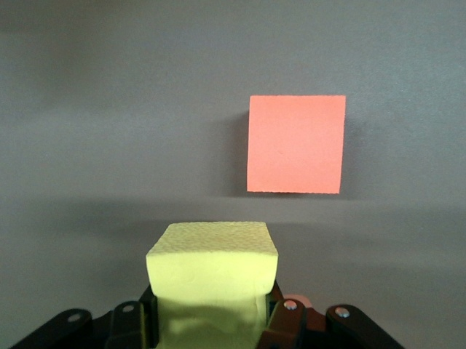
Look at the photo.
**If the orange block seen at x=295, y=144 tows the yellow block seen at x=212, y=263 behind it, which way is the pair heading in the image, right or left?**
Right

**With depth measured from the camera, does `depth(the orange block seen at x=295, y=144) < depth(the yellow block seen at x=212, y=263)` hold?**
No

**If the arm must approach the yellow block seen at x=212, y=263 from the side without crossing over the orange block seen at x=295, y=144 in the image, should it come from the left or right?**
Left

**Once the picture is rotated 180 degrees, which would have the larger top-origin y pixel value, the yellow block seen at x=212, y=263 or the orange block seen at x=295, y=144?**
The orange block

